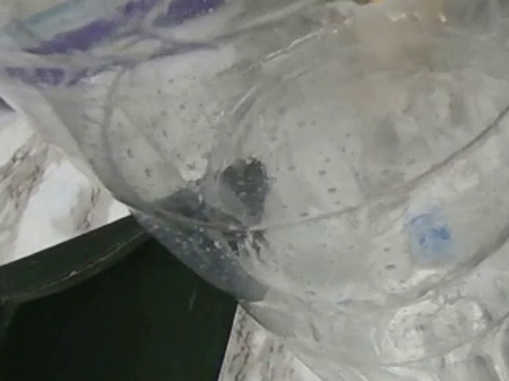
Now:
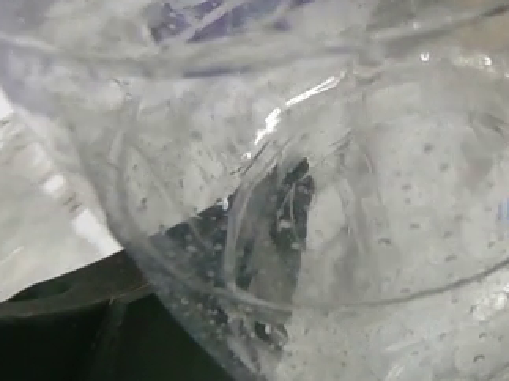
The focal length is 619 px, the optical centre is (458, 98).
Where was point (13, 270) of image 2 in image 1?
out of view
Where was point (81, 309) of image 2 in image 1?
on the gripper
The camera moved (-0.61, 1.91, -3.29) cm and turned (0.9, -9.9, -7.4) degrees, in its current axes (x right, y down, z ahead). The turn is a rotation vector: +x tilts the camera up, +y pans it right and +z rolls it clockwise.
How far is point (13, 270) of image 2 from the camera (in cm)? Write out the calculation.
In image 1: out of view, so can't triangulate
Estimated depth ≈ 43.9 cm
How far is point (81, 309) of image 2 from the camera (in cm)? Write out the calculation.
In image 1: it moves with the camera, so can't triangulate
Estimated depth ≈ 6.5 cm
